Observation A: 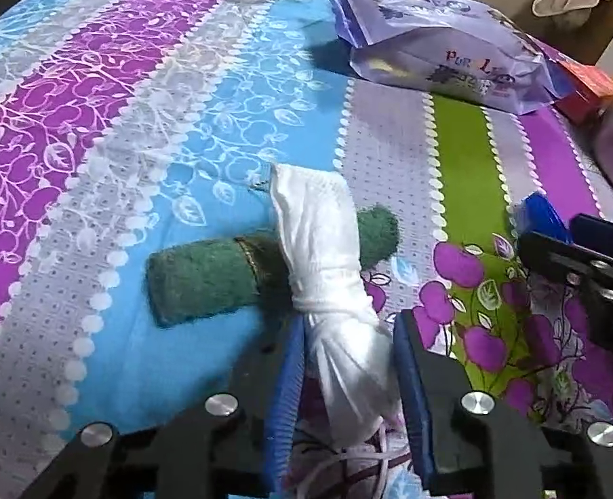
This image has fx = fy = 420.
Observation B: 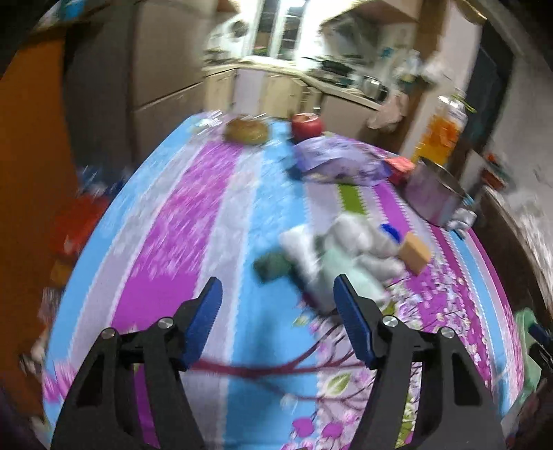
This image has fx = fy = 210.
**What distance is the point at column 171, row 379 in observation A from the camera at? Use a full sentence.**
The z-distance from the camera to the point at column 171, row 379 in observation A is 126 millimetres.

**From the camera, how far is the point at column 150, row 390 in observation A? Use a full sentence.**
Measured from the camera, the point at column 150, row 390 in observation A is 122 millimetres away.

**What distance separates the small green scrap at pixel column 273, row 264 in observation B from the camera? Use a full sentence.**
From the lens, the small green scrap at pixel column 273, row 264 in observation B is about 191 millimetres away.

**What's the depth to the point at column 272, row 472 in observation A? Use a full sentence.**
The distance between the camera and the point at column 272, row 472 in observation A comes out to 67 millimetres.

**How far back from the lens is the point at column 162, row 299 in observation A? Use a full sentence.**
The point at column 162, row 299 in observation A lies at roughly 131 millimetres from the camera.

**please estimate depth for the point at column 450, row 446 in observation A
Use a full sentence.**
Looking through the camera, the point at column 450, row 446 in observation A is about 68 millimetres away.

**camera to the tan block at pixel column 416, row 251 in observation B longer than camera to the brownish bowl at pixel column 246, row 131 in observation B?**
no

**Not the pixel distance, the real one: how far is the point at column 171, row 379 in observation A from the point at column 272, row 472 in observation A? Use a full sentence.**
The point at column 272, row 472 in observation A lies at a distance from the point at column 171, row 379 in observation A of about 70 millimetres.

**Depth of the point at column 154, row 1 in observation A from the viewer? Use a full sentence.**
Relative to the camera, the point at column 154, row 1 in observation A sits at a depth of 261 millimetres.

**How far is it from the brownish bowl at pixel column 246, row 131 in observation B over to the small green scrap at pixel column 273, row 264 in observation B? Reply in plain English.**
Straight-line distance, the brownish bowl at pixel column 246, row 131 in observation B to the small green scrap at pixel column 273, row 264 in observation B: 296 millimetres.

